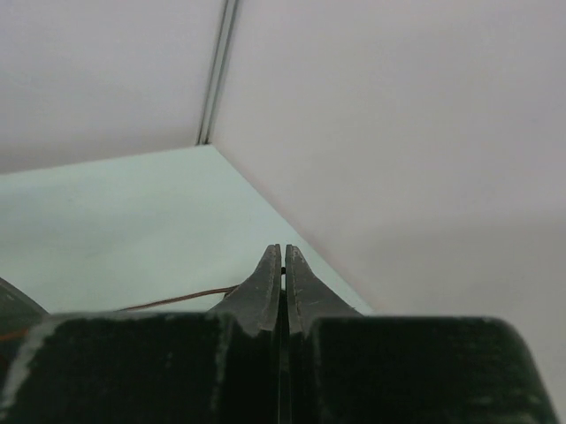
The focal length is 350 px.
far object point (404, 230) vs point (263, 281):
Point (404, 230).
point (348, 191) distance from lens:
0.662 m.
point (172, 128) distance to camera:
0.870 m.
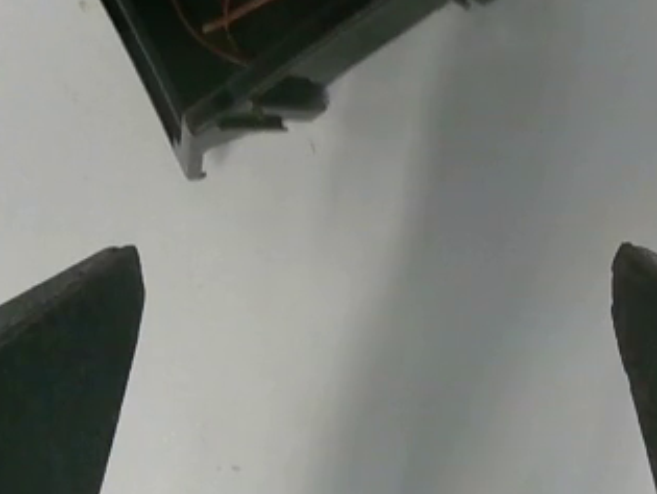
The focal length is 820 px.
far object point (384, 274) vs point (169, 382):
Point (169, 382).
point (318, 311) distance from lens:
0.364 m.
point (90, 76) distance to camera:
0.402 m.
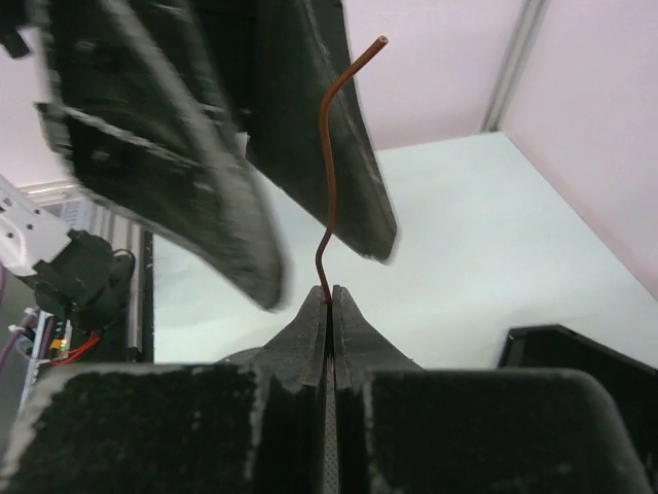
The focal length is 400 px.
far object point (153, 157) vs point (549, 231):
Point (549, 231).
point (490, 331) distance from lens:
0.545 m.
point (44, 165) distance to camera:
0.698 m.
